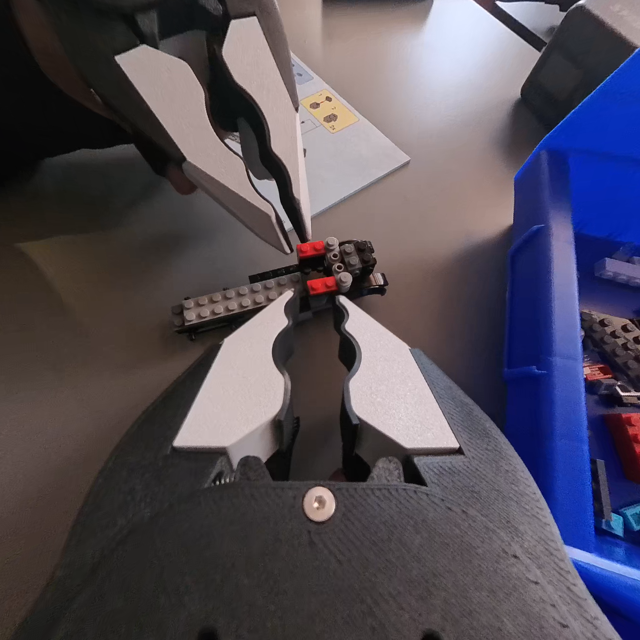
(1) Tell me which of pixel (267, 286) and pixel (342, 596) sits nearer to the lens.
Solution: pixel (342, 596)
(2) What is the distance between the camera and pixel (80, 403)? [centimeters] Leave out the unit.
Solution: 15.4
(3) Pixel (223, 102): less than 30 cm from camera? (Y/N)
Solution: Y
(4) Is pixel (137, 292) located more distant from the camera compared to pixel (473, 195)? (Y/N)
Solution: N
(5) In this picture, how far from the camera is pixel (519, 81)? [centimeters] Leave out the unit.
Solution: 25.4
